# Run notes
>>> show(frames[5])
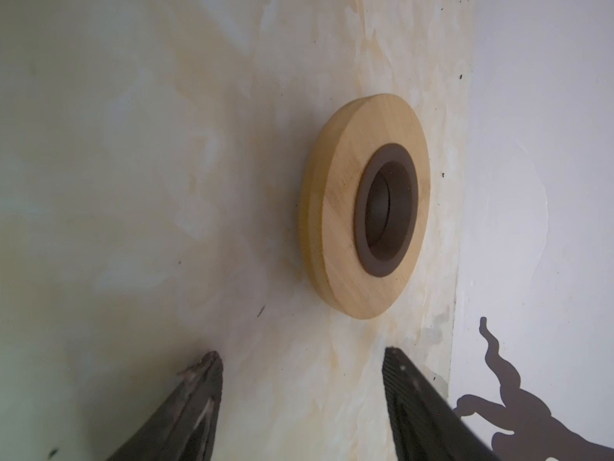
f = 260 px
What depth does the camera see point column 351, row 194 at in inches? Close to 4.1 inches.
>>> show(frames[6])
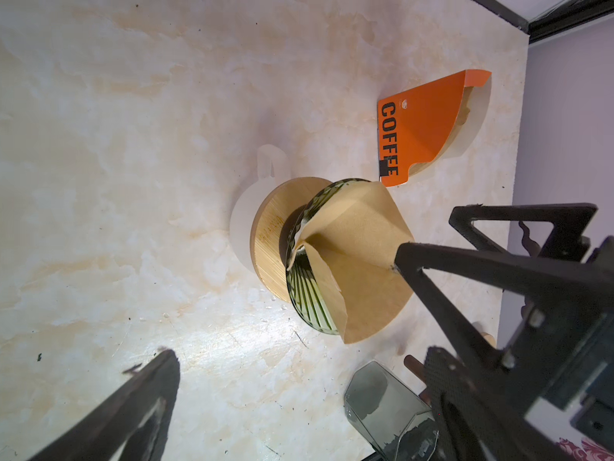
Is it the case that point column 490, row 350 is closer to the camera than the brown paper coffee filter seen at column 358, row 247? yes
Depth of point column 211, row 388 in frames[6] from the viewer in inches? Looks like 11.5 inches.
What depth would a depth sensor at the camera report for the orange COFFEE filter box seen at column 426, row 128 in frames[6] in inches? Approximately 11.7 inches.
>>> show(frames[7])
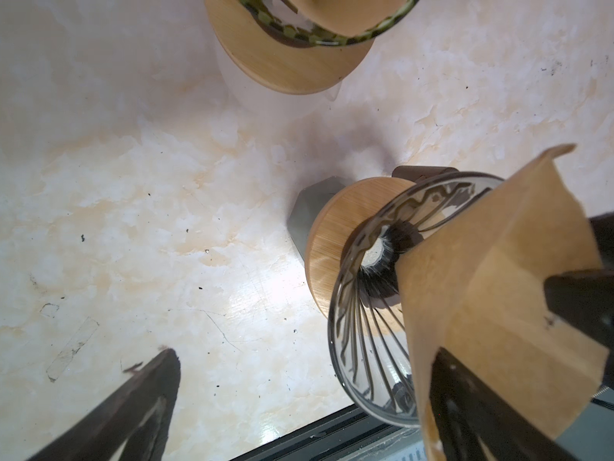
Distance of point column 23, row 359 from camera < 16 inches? yes
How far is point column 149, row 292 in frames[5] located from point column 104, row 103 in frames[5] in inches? 2.1 inches
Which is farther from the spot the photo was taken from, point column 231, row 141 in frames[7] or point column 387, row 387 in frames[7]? Point column 231, row 141 in frames[7] is farther.
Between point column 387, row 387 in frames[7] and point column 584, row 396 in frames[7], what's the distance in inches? Looks like 2.8 inches.
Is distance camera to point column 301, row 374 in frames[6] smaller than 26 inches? yes
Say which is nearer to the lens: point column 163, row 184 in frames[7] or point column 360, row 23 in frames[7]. That would be point column 360, row 23 in frames[7].
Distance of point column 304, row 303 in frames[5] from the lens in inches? 5.2 inches.
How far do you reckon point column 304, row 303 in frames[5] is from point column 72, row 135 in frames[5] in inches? Estimated: 4.2 inches.
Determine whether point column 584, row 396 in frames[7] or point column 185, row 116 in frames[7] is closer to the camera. Point column 584, row 396 in frames[7] is nearer.
